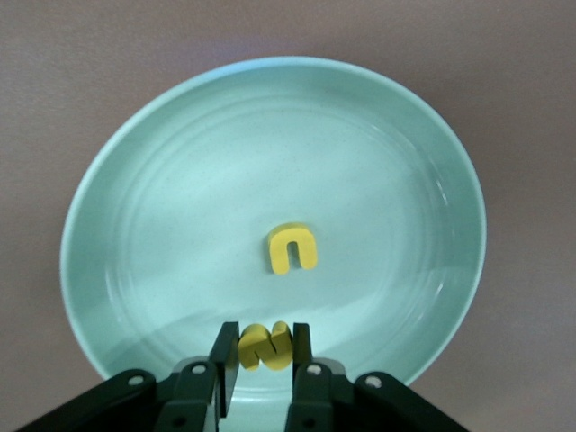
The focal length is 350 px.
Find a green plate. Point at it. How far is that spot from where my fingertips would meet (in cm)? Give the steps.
Where the fingertips would meet: at (267, 344), depth ≈ 16.4 cm
Green plate: at (180, 180), depth ≈ 15.8 cm
Ahead = object depth - fingertip depth = 15.8 - 16.4 = -0.6 cm
Right of the fingertips ≈ -3.9 cm
Down from the fingertips ≈ -7.7 cm
Distance = sqrt(ahead^2 + right^2 + down^2) = sqrt((-0.6)^2 + (-3.9)^2 + (-7.7)^2) = 8.7 cm
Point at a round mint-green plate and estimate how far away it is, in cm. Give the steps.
Location: (432, 161)
Edges: (68, 215), (485, 222)
Size in pixels = sqrt((485 - 68)^2 + (222 - 215)^2) = 417 px
True size ≈ 18.4 cm
Depth = focal length * true size / size in pixels = 350 * 18.4 / 417 = 15.4 cm
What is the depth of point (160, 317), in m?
0.178
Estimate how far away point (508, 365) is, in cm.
24.5
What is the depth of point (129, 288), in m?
0.168
